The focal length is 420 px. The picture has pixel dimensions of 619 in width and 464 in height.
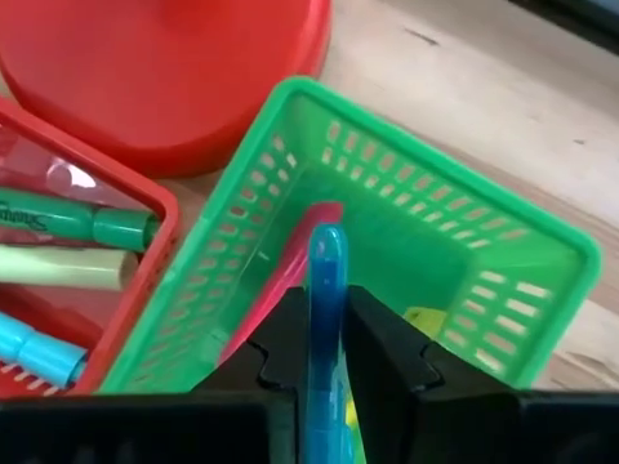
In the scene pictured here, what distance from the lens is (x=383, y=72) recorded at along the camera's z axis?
0.187 metres

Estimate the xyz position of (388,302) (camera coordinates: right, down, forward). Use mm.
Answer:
(34, 30, 183)

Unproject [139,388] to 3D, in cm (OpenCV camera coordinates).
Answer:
(-6.3, 5.8, 15.1)

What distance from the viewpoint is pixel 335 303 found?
9.5 cm

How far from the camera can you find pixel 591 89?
18.4 cm

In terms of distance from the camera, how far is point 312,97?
0.131 meters

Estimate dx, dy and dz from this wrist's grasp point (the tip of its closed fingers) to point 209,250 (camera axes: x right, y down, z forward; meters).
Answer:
(-0.040, -0.012, 0.031)

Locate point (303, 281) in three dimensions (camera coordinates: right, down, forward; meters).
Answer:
(-0.003, 0.021, 0.176)

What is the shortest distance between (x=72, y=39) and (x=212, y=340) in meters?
0.140

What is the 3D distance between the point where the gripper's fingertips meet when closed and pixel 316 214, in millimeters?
72

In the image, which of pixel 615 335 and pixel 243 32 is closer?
pixel 243 32

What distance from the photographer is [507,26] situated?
0.186 meters

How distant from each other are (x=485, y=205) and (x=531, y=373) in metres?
0.052

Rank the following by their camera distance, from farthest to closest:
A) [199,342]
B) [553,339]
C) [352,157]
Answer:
1. [199,342]
2. [352,157]
3. [553,339]

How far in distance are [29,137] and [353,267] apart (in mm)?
155

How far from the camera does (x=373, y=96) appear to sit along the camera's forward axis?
7.38 inches

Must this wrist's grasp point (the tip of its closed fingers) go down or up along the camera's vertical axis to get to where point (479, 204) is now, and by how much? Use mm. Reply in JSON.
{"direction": "up", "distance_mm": 27}

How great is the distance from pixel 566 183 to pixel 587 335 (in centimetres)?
6.6

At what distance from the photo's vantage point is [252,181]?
5.66 inches

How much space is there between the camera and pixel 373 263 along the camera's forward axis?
0.182 metres

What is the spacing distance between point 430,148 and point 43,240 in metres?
0.168

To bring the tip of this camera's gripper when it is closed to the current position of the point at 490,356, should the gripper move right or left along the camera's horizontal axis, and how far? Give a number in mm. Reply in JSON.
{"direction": "right", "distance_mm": 56}

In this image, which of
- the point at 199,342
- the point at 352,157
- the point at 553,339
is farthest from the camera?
the point at 199,342

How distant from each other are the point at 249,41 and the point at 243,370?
0.139 meters

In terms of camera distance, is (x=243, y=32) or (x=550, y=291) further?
(x=243, y=32)

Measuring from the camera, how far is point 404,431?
62mm

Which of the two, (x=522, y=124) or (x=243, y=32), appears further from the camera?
(x=522, y=124)
